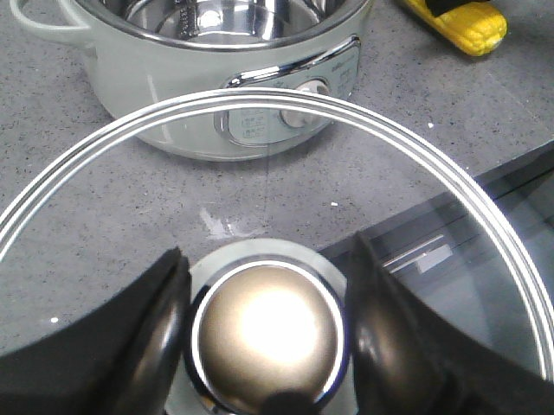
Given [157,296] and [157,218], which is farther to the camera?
[157,218]

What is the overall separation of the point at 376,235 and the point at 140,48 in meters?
0.23

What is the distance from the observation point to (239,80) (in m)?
0.28

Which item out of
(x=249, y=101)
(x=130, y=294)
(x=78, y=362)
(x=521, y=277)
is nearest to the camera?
(x=78, y=362)

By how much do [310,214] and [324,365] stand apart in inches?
10.03

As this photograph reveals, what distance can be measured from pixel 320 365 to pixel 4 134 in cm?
38.4

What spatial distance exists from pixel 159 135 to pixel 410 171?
22.2 centimetres

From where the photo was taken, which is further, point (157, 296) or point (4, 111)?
point (4, 111)

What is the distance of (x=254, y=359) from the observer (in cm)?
10.2

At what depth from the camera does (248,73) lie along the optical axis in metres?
0.28

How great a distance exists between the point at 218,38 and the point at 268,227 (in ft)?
0.69

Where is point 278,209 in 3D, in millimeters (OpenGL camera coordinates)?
(0, -18, -356)

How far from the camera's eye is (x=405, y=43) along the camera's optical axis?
1.601 ft

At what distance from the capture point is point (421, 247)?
352 millimetres

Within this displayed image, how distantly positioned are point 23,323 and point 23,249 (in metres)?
0.06

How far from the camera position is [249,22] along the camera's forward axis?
0.43m

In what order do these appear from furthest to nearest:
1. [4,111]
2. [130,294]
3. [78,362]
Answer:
[4,111] > [130,294] > [78,362]

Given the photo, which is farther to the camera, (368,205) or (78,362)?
(368,205)

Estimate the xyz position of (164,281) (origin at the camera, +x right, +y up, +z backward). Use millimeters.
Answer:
(-26, -22, -99)

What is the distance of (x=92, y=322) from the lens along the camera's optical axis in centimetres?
8.0

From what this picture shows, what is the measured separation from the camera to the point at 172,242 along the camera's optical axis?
333mm

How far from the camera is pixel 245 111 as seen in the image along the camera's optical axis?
0.986 ft

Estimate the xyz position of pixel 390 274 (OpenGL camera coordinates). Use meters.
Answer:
(0.027, -0.021, -0.103)
